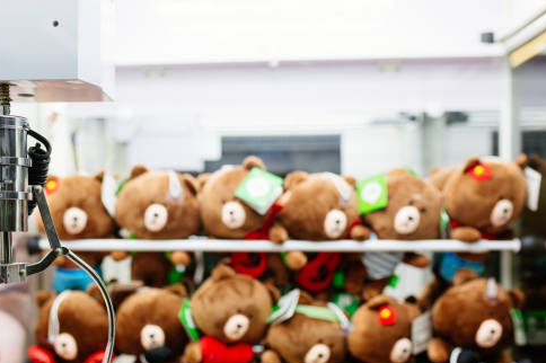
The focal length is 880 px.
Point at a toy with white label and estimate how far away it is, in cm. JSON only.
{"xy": [158, 221], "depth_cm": 158.3}
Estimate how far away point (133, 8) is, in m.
1.733
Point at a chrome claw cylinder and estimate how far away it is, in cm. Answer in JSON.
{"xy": [5, 174], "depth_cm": 91.2}
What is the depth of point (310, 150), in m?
1.753
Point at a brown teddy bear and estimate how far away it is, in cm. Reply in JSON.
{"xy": [398, 224], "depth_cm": 157.6}
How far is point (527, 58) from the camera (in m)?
1.657
